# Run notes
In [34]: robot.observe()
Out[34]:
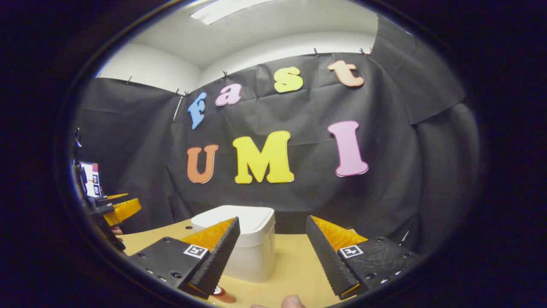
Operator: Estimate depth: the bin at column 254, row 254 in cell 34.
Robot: Approximately 24.2 cm.
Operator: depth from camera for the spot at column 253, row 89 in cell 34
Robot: I'd say 84.7 cm.
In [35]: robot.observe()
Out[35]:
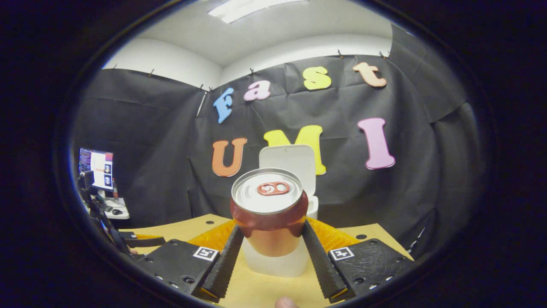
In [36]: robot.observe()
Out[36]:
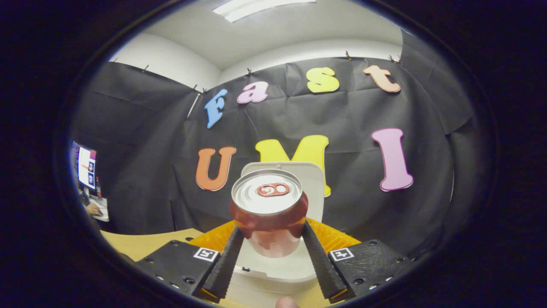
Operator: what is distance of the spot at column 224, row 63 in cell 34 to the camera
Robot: That's 143.3 cm.
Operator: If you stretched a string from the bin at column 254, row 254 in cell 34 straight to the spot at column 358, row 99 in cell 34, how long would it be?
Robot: ~86.7 cm
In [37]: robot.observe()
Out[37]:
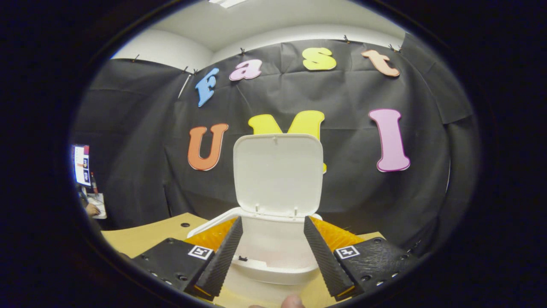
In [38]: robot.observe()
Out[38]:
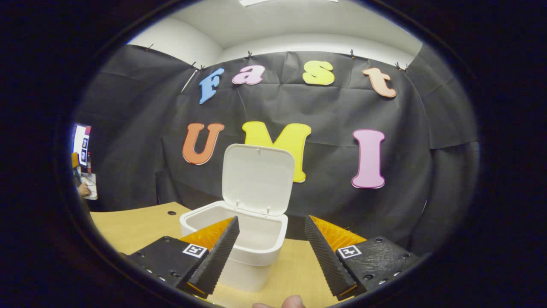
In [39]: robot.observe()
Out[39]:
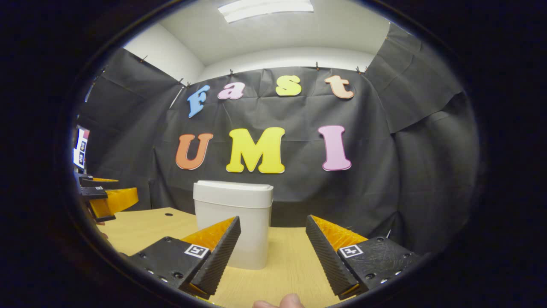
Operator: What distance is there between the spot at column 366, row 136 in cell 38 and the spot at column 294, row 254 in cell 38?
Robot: Roughly 67.7 cm in a straight line.
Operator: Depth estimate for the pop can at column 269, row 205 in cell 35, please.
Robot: Approximately 9.0 cm.
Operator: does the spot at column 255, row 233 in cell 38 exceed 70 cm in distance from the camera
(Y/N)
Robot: N
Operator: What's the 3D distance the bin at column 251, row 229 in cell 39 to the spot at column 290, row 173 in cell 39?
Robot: ~49.0 cm
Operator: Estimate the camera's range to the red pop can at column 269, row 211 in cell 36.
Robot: I'd say 8.5 cm.
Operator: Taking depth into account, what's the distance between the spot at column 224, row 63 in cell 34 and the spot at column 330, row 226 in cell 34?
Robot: I'd say 227.7 cm.
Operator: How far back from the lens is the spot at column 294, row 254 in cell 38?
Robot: I'd estimate 44.3 cm.
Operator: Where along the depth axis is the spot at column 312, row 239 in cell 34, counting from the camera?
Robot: About 11.6 cm.
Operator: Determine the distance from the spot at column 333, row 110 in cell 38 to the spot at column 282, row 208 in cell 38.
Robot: Roughly 56.9 cm.
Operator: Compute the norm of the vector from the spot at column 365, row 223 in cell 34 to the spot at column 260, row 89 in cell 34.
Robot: It comes to 113.5 cm.
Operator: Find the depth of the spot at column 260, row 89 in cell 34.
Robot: Looks like 81.9 cm.
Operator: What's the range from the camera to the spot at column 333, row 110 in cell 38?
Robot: Around 60.4 cm.
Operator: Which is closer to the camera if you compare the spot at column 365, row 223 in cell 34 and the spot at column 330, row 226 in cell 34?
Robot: The spot at column 330, row 226 in cell 34, it seems.
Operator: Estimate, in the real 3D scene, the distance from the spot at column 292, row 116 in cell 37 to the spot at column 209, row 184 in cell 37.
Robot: Best guess: 58.1 cm.
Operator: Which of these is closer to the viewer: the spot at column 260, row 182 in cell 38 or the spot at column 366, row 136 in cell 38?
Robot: Should be the spot at column 260, row 182 in cell 38.
